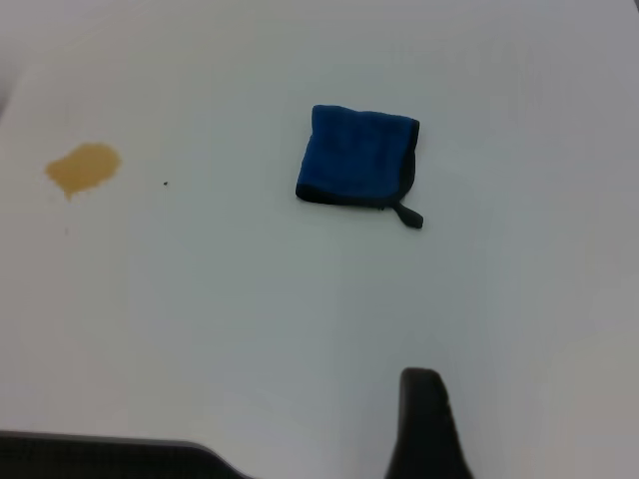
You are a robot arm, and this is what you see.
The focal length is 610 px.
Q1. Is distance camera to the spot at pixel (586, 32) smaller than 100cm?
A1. yes

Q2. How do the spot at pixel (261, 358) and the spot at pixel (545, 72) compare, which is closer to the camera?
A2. spot at pixel (261, 358)

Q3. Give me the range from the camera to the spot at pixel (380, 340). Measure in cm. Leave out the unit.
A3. 50.2

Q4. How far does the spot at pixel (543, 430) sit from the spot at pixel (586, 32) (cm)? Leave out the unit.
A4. 46.7

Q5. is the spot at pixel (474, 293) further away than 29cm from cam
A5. yes

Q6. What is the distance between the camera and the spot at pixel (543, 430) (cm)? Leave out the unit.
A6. 46.2

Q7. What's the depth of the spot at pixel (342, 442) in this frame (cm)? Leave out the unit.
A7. 45.9

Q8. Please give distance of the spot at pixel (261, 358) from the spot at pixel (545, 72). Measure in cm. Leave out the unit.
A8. 43.9

